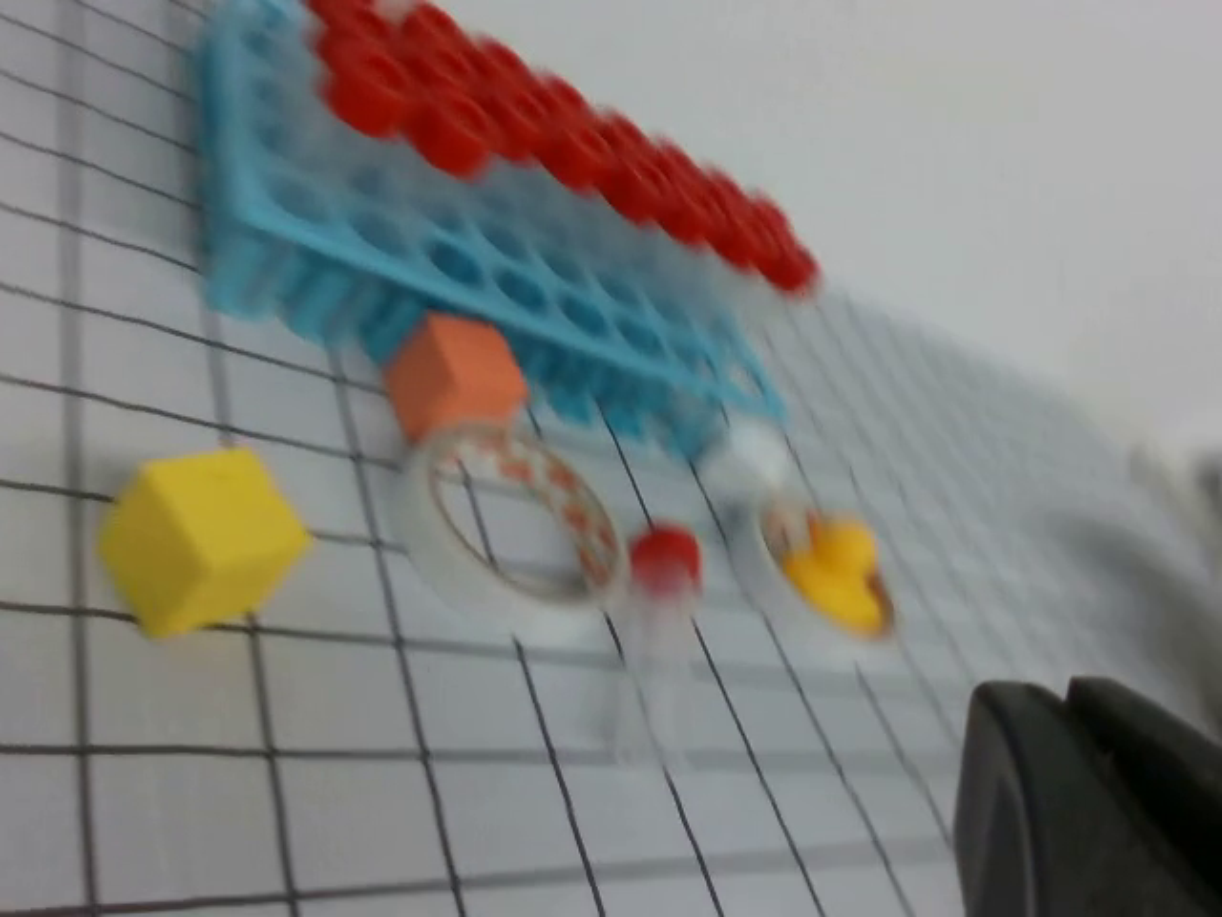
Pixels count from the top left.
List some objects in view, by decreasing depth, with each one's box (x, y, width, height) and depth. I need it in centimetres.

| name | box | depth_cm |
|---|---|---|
| red-capped tube | [764, 243, 57, 53] | 51.8 |
| yellow rubber duck | [781, 518, 105, 118] | 51.5 |
| white tape roll | [729, 499, 165, 166] | 50.7 |
| red-capped tube | [601, 159, 67, 66] | 45.7 |
| red-capped tube | [537, 73, 53, 53] | 45.6 |
| clear tube with red cap | [613, 525, 88, 241] | 45.2 |
| red-capped tube | [538, 122, 75, 71] | 43.6 |
| red-capped tube | [472, 38, 63, 56] | 43.0 |
| orange cube | [384, 313, 143, 130] | 41.9 |
| red-capped tube | [483, 84, 65, 80] | 41.5 |
| white tape roll | [395, 424, 233, 220] | 38.1 |
| red-capped tube | [409, 88, 89, 92] | 37.7 |
| red-capped tube | [323, 42, 88, 96] | 35.8 |
| yellow cube | [99, 449, 212, 187] | 28.9 |

